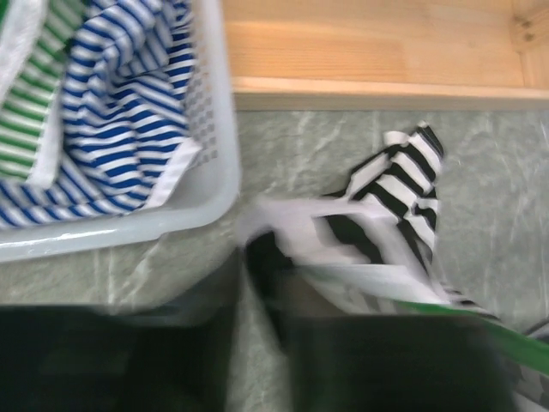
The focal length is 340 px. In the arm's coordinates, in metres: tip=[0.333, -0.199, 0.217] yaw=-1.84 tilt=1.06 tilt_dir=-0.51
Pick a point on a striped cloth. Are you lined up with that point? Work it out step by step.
Striped cloth: at (129, 132)
Going straight down, the gripper lands at: (189, 249)
Offset right in the image ≈ -0.060 m
Offset up in the image ≈ 0.076 m
Image right, in the arm's axes = (cos(yaw), sin(yaw)) = (cos(-1.84), sin(-1.84)) = (-0.266, -0.964)
Image up, in the arm's axes = (-sin(yaw), cos(yaw)) = (0.964, -0.266)
Move = offset right × image right + offset up × image up = -0.060 × (-0.266, -0.964) + 0.076 × (0.964, -0.266) = (0.089, 0.038) m
New position = tip + move = (0.333, -0.199) + (0.089, 0.038) = (0.422, -0.161) m
Length of the move = √(0.089² + 0.038²) = 0.097 m
Lined up (within 0.02 m)? 0.097 ≥ 0.02, so no
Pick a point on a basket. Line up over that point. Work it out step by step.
Basket: at (207, 192)
Going straight down, the gripper lands at: (189, 249)
Offset right in the image ≈ -0.003 m
Offset up in the image ≈ 0.043 m
Image right, in the arm's axes = (cos(yaw), sin(yaw)) = (cos(-1.84), sin(-1.84)) = (-0.266, -0.964)
Image up, in the arm's axes = (-sin(yaw), cos(yaw)) = (0.964, -0.266)
Move = offset right × image right + offset up × image up = -0.003 × (-0.266, -0.964) + 0.043 × (0.964, -0.266) = (0.042, -0.009) m
New position = tip + move = (0.333, -0.199) + (0.042, -0.009) = (0.375, -0.208) m
Length of the move = √(0.042² + (-0.009)²) = 0.043 m
Lined up to begin with (within 0.02 m)? 0.043 ≥ 0.02, so no
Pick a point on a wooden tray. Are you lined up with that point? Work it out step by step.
Wooden tray: at (336, 55)
Going straight down, the gripper lands at: (189, 249)
Offset right in the image ≈ 0.164 m
Offset up in the image ≈ 0.240 m
Image right, in the arm's axes = (cos(yaw), sin(yaw)) = (cos(-1.84), sin(-1.84)) = (-0.266, -0.964)
Image up, in the arm's axes = (-sin(yaw), cos(yaw)) = (0.964, -0.266)
Move = offset right × image right + offset up × image up = 0.164 × (-0.266, -0.964) + 0.240 × (0.964, -0.266) = (0.188, -0.222) m
New position = tip + move = (0.333, -0.199) + (0.188, -0.222) = (0.521, -0.421) m
Length of the move = √(0.188² + (-0.222)²) = 0.291 m
Lined up (within 0.02 m)? 0.291 ≥ 0.02, so no
